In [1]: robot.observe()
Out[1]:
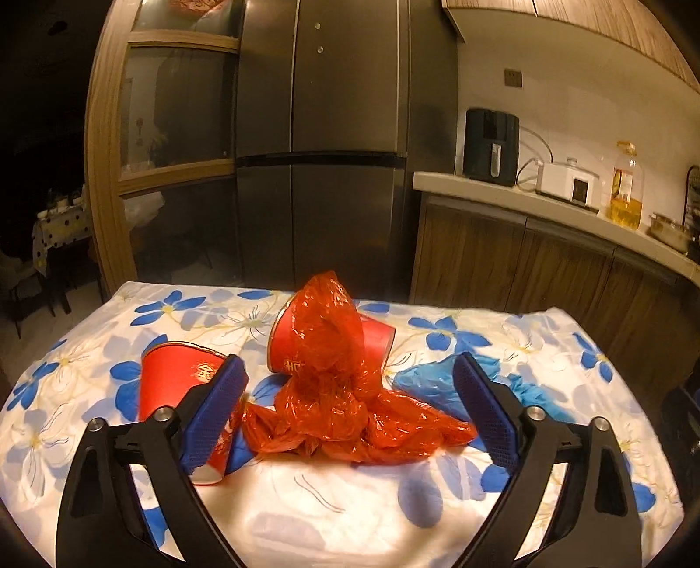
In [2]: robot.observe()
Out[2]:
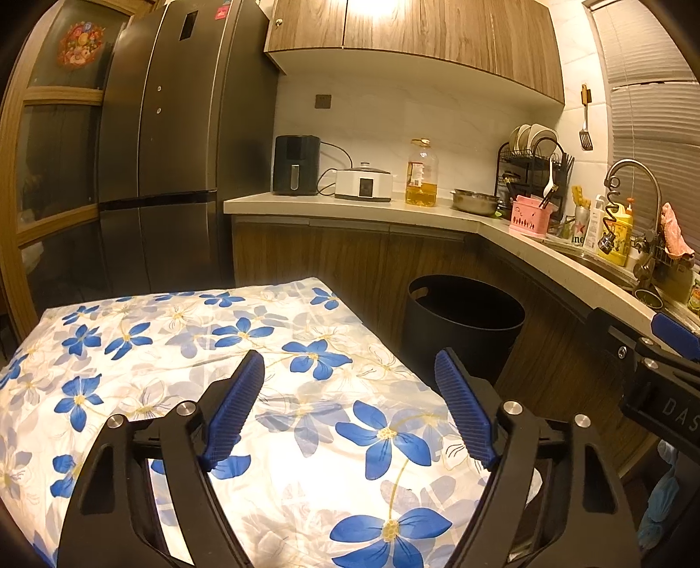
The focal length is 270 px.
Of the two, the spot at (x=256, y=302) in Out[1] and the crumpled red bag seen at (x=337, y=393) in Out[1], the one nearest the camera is the crumpled red bag seen at (x=337, y=393) in Out[1].
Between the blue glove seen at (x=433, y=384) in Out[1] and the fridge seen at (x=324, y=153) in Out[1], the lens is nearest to the blue glove.
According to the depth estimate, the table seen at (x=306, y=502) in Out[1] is 0.119 metres from the camera.
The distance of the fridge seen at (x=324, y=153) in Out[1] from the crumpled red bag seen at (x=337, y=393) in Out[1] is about 0.736 metres.
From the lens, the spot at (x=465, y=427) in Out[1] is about 0.146 metres away.
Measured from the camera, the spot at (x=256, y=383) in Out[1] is 0.205 metres away.
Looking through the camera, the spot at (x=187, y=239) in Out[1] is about 0.986 metres away.
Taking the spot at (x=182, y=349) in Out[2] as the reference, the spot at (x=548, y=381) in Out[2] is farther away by 0.121 metres.
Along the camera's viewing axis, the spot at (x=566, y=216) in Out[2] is 0.956 metres out.
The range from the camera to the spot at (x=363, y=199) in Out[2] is 1.144 metres.
